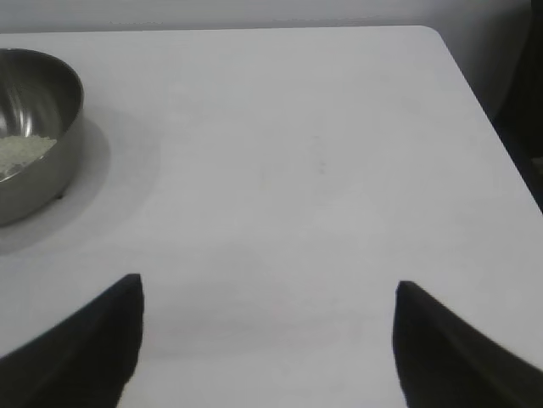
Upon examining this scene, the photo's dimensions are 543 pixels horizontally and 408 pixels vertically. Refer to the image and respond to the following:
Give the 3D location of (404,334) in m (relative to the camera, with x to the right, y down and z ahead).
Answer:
(0.031, 0.033, 0.104)

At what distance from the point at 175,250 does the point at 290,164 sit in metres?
0.157

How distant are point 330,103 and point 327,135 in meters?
0.063

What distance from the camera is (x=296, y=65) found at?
1.998 ft

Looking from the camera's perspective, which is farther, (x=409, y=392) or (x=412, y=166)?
(x=412, y=166)

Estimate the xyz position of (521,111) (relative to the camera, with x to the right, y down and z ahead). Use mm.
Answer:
(340, -114, 605)

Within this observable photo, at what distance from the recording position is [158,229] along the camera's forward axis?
41.9 centimetres

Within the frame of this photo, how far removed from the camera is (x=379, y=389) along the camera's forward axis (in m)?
0.322

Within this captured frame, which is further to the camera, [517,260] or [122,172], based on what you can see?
[122,172]

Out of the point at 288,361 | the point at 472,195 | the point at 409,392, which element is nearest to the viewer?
the point at 409,392

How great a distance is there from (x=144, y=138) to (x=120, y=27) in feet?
0.978

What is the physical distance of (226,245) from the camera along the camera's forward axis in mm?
407

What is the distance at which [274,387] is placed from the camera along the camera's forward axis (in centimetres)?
32.3

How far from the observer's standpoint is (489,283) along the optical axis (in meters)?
0.380

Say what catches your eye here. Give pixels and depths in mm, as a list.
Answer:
- rice container [34,137]: 488 mm

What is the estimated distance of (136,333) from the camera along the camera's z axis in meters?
0.105

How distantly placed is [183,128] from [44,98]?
0.151m

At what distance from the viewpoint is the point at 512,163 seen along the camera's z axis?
47.7 cm
